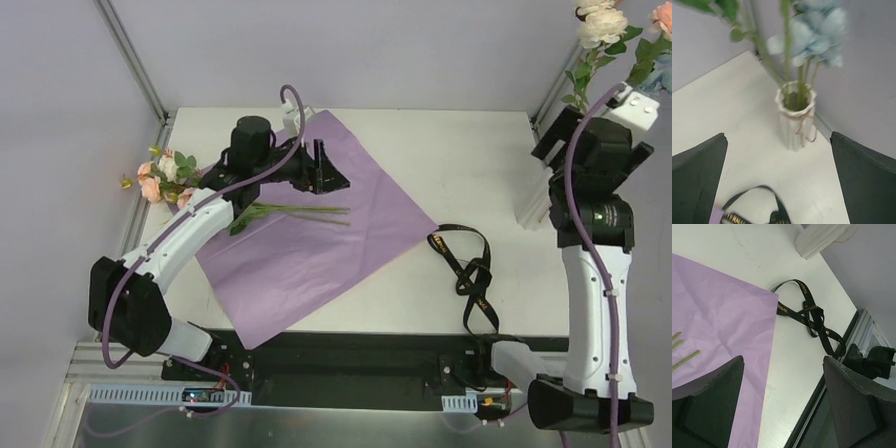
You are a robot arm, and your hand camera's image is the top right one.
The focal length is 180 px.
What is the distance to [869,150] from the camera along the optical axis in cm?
10.2

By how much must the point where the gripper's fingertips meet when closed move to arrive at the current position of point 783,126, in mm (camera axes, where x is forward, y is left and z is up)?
(224, -4, -10)

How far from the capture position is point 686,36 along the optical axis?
1.724ft

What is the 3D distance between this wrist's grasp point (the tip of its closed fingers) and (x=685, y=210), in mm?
83

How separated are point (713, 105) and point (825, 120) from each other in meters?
0.373

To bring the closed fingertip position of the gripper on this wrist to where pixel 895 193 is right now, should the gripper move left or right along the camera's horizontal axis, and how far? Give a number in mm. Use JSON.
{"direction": "right", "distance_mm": 46}

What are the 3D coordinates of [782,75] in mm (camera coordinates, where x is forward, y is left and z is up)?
(639, 6, 128)

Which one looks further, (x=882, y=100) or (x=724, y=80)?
(x=724, y=80)

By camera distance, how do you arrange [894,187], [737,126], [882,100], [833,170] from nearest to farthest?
1. [894,187]
2. [882,100]
3. [833,170]
4. [737,126]

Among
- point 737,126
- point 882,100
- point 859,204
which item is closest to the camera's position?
point 859,204

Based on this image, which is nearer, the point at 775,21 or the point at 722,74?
the point at 775,21

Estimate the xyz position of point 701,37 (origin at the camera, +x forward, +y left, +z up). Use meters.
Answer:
(0.555, 0.256, 0.230)

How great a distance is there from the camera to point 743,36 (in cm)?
24.8

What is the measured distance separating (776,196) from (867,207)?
1.377ft

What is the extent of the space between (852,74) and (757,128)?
12.53 inches

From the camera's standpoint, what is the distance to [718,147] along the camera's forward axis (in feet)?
0.417

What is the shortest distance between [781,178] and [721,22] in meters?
0.500

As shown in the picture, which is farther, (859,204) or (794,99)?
(794,99)

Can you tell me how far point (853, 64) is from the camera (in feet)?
1.136

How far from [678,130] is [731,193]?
10.69 inches

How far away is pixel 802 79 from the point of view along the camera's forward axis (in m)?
0.322

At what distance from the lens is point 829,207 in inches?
17.88

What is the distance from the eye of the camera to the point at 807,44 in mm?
242

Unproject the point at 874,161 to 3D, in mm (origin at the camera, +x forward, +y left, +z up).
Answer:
(86, -43, -23)

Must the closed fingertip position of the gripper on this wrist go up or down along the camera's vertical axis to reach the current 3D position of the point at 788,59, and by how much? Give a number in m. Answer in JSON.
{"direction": "up", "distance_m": 0.094}

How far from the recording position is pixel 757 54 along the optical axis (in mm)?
713

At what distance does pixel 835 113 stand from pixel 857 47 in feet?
0.742
